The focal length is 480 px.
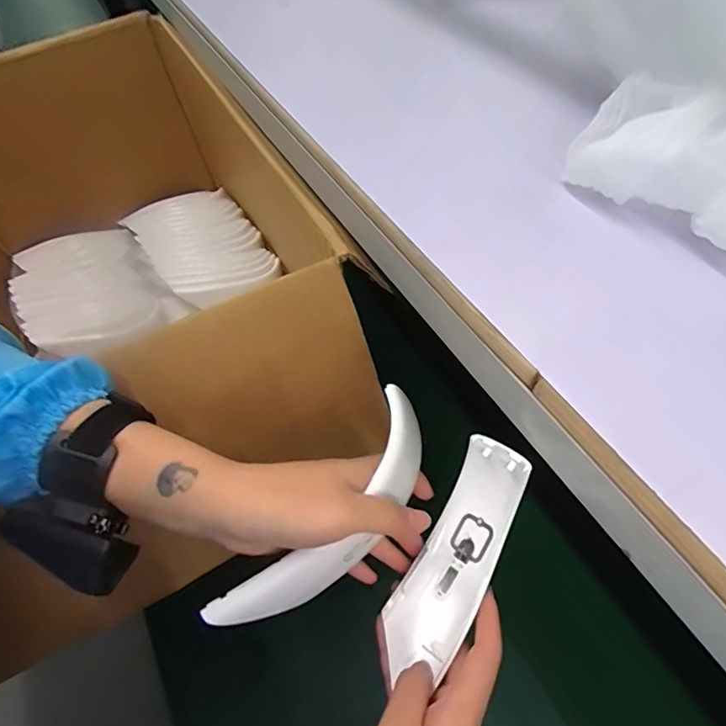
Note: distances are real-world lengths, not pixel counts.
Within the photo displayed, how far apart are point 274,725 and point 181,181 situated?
1.08m

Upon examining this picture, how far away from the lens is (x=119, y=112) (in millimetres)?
899

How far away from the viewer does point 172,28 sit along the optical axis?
764 millimetres

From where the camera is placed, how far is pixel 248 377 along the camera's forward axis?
0.36 meters

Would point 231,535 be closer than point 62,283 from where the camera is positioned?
Yes

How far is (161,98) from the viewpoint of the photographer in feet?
3.02

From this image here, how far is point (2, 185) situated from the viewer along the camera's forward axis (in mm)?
993

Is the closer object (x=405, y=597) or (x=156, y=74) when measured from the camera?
(x=405, y=597)

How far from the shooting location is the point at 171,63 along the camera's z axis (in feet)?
2.79

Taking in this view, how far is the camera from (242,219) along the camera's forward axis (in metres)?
0.87

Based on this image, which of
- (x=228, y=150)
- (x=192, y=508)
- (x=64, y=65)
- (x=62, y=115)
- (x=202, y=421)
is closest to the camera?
(x=192, y=508)

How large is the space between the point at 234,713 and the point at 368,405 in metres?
0.47

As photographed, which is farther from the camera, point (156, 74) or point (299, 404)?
point (156, 74)

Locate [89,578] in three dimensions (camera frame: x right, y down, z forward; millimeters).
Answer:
(-151, 119, 265)

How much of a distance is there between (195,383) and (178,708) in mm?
490

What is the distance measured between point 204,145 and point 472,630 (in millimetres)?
1090

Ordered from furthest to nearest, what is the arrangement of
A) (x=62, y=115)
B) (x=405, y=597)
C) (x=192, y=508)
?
(x=62, y=115)
(x=405, y=597)
(x=192, y=508)

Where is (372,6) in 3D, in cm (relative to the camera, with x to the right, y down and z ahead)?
(1.7, -65.3, 87.0)

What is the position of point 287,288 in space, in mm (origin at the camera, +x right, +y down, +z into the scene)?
(-55, -55, 350)

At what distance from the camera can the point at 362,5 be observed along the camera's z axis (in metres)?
0.86

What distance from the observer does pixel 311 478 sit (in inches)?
10.37

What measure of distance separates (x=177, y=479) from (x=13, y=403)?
0.09m

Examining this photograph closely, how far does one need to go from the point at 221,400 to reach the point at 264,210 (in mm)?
894
